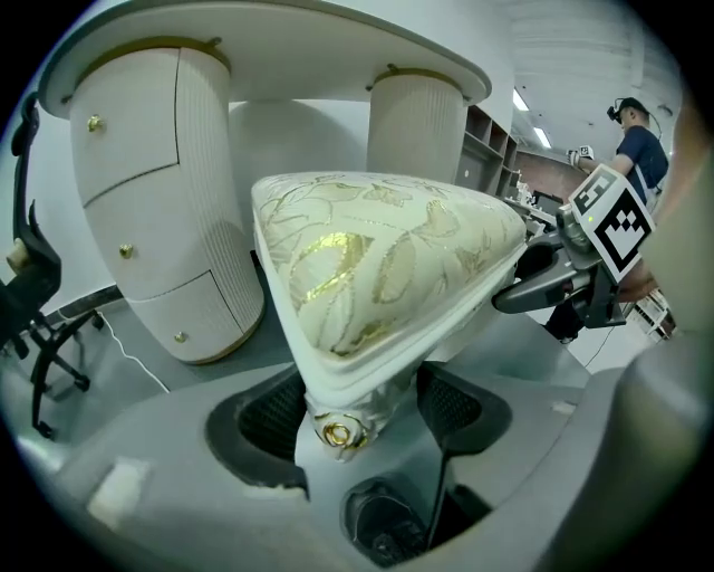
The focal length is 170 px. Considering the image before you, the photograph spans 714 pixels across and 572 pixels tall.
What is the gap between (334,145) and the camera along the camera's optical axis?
0.633 meters

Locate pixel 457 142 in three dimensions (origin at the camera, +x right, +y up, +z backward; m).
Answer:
(0.601, 0.852, -0.755)

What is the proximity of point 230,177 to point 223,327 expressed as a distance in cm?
39.1

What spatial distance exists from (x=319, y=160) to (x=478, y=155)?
1.221 m

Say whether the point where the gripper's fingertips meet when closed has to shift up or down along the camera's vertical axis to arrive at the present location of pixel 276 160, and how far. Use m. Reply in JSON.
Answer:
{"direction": "up", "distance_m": 0.567}

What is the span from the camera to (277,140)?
526 millimetres

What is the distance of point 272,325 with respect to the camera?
521 mm

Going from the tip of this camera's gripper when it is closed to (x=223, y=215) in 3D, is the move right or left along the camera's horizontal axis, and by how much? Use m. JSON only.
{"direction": "left", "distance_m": 0.322}

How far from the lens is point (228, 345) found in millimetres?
397

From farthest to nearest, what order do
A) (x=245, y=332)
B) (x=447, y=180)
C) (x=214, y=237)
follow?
1. (x=447, y=180)
2. (x=245, y=332)
3. (x=214, y=237)

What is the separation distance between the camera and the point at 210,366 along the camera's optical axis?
370mm

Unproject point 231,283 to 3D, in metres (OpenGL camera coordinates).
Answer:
(-0.326, 0.000, -0.374)

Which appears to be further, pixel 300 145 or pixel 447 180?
pixel 447 180

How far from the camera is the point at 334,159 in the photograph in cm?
67.0

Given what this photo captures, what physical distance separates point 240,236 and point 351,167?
1.999 feet

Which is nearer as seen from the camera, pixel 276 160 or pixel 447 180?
pixel 276 160

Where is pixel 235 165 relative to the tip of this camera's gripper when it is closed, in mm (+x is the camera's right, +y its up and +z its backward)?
(-502, 527, -400)

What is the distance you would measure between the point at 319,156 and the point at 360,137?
222mm

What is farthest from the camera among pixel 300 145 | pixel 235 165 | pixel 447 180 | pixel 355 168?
pixel 447 180

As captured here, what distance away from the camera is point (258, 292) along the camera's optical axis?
0.509 m

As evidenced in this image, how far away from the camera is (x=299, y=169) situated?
63.6 centimetres

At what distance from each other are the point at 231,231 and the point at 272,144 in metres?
0.470

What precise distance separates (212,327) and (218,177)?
0.357 metres

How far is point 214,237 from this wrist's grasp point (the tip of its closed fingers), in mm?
407

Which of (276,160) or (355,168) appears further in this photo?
(355,168)

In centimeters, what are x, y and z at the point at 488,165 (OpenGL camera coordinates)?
(107.4, 97.4, -102.5)

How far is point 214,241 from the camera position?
0.990ft
